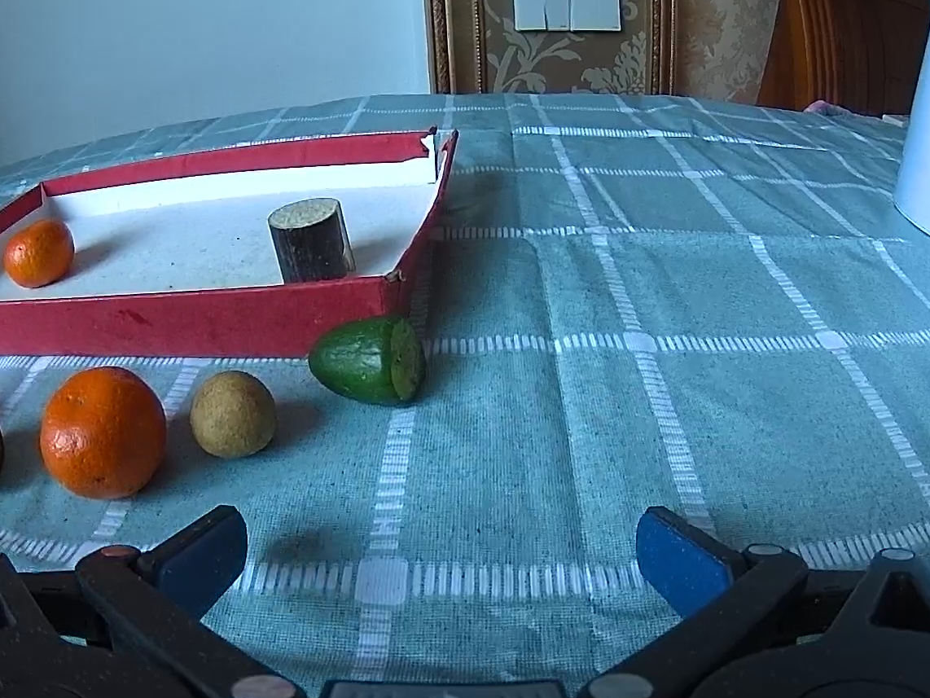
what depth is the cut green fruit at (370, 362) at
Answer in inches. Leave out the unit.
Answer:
7.8
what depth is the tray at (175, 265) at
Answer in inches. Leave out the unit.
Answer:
12.3
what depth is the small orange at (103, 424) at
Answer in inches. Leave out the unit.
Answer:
6.4
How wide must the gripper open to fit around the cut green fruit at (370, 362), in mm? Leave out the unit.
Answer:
28
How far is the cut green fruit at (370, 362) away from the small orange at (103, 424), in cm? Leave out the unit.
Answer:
8.8
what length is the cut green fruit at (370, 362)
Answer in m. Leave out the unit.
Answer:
0.040
